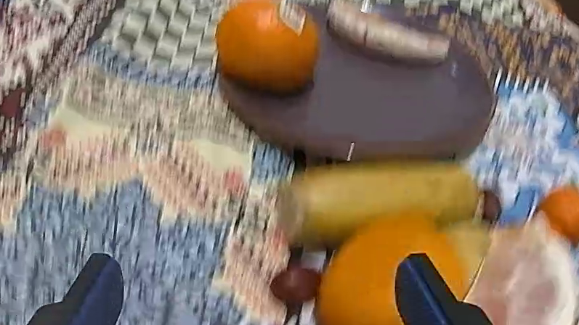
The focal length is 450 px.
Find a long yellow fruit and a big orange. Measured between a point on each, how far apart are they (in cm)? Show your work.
Long yellow fruit: pixel (322, 204), depth ≈ 20.4 cm
Big orange: pixel (266, 38), depth ≈ 25.7 cm
Difference in the image plane ≈ 9.4 cm
Depth difference = 25.7 - 20.4 = 5.3 cm
Straight-line distance = √(difference in the image plane² + depth difference²) = √(9.4² + 5.3²) = 10.8 cm
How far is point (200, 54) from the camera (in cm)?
31.4
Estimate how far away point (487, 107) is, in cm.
26.5
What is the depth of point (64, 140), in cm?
23.4
